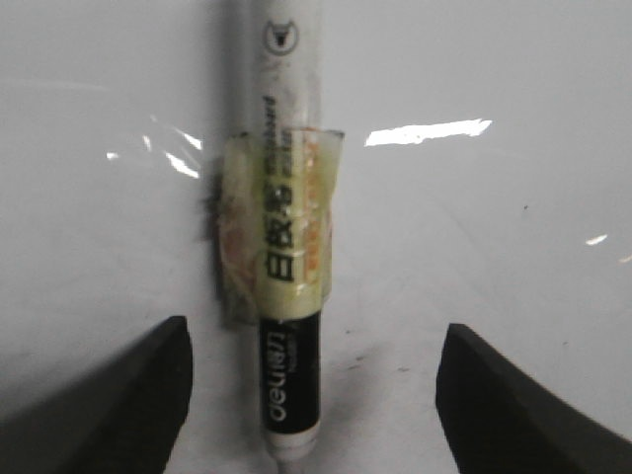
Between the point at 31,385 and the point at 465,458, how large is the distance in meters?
0.09

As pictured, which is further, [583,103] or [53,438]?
[583,103]

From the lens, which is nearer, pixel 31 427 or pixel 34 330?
pixel 31 427

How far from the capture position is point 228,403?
0.13m

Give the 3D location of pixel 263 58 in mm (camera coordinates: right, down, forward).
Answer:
(-10, -30, 94)

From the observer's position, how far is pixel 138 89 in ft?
0.33

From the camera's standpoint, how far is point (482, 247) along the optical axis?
0.15 m

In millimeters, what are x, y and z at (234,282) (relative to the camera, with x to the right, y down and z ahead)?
(-19, 15, 112)

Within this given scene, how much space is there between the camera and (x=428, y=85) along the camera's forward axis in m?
0.13

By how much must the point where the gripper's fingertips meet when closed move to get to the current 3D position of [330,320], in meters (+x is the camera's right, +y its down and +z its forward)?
(0.004, -0.005, 0.018)

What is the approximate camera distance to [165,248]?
11.1 centimetres

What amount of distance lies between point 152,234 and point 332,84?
5.6 centimetres

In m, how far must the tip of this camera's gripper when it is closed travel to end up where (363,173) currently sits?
0.05

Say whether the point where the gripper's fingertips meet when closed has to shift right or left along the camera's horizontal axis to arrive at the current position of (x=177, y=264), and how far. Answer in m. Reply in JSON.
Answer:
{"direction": "left", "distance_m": 0.032}

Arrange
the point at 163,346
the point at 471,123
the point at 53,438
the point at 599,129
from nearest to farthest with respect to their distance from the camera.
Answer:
the point at 53,438 → the point at 163,346 → the point at 471,123 → the point at 599,129

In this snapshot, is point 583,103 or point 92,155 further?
point 583,103

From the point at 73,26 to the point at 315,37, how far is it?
1.83 inches

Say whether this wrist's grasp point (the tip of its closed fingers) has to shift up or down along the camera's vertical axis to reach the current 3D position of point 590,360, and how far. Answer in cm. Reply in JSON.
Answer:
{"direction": "down", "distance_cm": 2.3}

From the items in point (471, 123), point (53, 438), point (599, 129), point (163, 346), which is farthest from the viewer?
point (599, 129)

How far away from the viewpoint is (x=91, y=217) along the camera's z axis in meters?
0.10

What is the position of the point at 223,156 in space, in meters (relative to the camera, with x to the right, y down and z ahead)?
(-0.021, -0.014, 0.112)

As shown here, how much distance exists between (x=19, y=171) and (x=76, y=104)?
1.7 centimetres

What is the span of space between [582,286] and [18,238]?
0.18 m

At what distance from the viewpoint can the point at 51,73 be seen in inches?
3.73

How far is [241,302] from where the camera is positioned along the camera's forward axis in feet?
0.37

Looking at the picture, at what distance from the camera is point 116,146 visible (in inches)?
4.02
